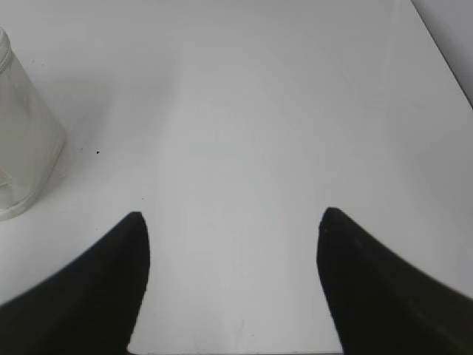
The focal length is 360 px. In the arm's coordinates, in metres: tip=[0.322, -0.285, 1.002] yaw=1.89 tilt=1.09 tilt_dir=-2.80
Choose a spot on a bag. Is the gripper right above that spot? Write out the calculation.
Bag: pixel (21, 148)
Spot straight below the gripper: below the picture
Gap right in the picture ~ -0.203 m
Gap up in the picture ~ 0.173 m
Picture right, in the arm's axes = (cos(yaw), sin(yaw)) = (cos(1.89), sin(1.89)) = (-0.314, 0.949)
Picture up, in the arm's axes = (-sin(yaw), cos(yaw)) = (-0.949, -0.314)
Move = gap right * picture right + gap up * picture up = -0.203 * (-0.314, 0.949) + 0.173 * (-0.949, -0.314) = (-0.100, -0.247) m
Goal = tip + move = (0.322, -0.285) + (-0.100, -0.247) = (0.222, -0.532) m
Length of the move = sqrt((-0.100)**2 + (-0.247)**2) = 0.266 m
Lined up (within 0.02 m)? 0.266 >= 0.02, so no
